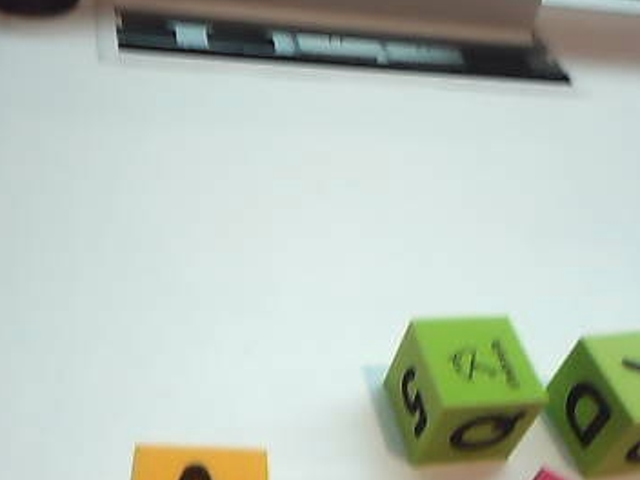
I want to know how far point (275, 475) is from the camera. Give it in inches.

Its depth is about 14.4 in.

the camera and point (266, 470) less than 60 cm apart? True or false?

True.

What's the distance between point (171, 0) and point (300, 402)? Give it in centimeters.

About 39.0 cm apart.

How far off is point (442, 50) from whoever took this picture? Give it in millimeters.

Approximately 696 mm.

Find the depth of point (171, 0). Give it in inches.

26.0 in, roughly.

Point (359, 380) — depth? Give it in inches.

16.4 in.

